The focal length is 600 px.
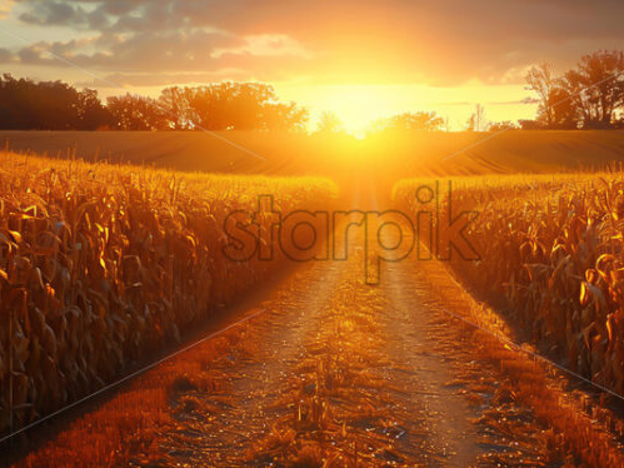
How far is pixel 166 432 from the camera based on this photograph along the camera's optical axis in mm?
6180

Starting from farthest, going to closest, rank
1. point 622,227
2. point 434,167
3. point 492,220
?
1. point 434,167
2. point 492,220
3. point 622,227

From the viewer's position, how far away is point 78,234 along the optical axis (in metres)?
7.65

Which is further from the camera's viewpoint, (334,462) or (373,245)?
(373,245)

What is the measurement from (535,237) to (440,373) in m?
3.90

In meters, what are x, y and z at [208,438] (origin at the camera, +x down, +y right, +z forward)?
(2.03, -1.02, 6.05)

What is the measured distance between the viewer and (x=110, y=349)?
788cm

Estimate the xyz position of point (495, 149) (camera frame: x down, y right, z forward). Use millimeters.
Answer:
(-10213, 22248, 71491)

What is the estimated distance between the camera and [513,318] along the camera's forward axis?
1153 centimetres

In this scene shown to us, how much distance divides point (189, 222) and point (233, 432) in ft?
21.1

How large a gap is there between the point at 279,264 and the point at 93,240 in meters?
10.8

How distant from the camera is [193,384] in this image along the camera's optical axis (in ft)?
25.0

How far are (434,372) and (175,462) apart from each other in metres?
3.87

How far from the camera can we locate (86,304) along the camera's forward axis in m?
7.28

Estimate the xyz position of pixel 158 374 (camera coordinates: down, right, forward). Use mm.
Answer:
(1834, -1994, 8007)

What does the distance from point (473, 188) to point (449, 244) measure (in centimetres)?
271

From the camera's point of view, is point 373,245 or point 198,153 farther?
point 198,153

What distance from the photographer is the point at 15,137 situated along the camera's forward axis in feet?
206

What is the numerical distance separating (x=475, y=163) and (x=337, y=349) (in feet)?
196

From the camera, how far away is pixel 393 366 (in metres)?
8.31

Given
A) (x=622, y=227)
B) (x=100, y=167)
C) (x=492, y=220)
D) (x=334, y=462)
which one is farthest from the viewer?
(x=492, y=220)

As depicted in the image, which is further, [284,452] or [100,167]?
[100,167]

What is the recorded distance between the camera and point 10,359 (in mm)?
5893
